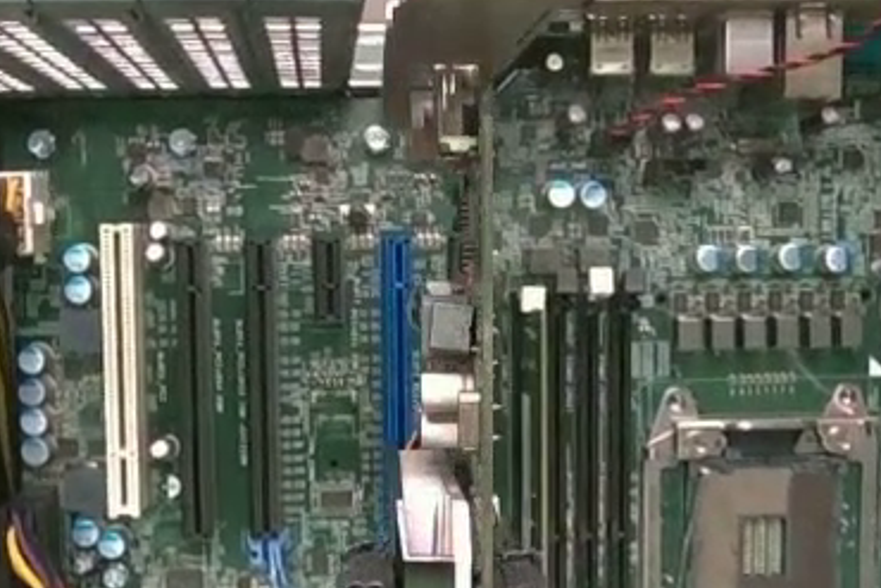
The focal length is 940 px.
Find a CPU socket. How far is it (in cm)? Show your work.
Pixel: (765, 536)
Endpoints: (643, 534), (876, 531)
Span in pixels = √((876 − 643)² + (534 − 531)²) = 233 px
True span ≈ 7.7 cm
Depth = focal length × true span ÷ span in pixels = 940 × 7.7 ÷ 233 = 31.1 cm
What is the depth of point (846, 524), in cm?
29.8
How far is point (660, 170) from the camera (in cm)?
28.0
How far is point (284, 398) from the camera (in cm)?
28.6
